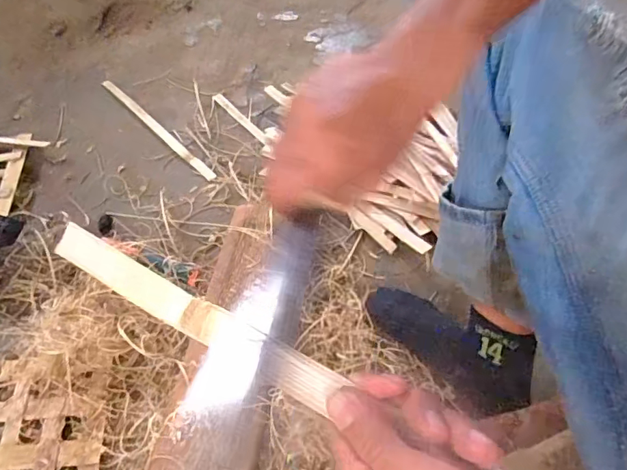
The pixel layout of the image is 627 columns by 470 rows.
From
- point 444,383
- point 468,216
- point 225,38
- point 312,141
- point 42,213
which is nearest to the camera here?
point 312,141

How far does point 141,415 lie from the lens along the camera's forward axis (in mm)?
583

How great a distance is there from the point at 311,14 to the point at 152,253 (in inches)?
36.40

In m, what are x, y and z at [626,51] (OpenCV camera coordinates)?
(0.237, -0.141, 0.391)

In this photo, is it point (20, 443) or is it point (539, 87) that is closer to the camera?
point (539, 87)

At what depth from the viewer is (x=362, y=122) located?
28.6cm

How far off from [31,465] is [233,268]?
34.2 cm

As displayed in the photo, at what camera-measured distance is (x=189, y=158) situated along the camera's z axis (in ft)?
2.93

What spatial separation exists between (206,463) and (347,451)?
0.34 m

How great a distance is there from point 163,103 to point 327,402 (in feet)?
2.95

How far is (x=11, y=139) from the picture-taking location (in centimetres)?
85.5

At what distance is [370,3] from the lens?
4.616 feet

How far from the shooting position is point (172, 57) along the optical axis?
134.3 cm

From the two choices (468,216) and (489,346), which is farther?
(489,346)

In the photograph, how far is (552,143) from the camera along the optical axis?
41.0cm

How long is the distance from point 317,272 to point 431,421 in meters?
0.49

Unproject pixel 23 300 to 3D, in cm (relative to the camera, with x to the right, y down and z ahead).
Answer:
(-43.1, 9.7, 66.9)

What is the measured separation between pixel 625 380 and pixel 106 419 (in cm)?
53.3

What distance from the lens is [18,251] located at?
2.375ft

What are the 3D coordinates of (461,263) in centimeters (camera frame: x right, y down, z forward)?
(15.5, 3.0, 53.5)

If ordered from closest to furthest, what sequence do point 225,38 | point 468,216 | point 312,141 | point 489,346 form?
point 312,141 → point 468,216 → point 489,346 → point 225,38

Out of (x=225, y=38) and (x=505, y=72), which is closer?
(x=505, y=72)

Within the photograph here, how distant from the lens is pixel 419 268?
78.0cm
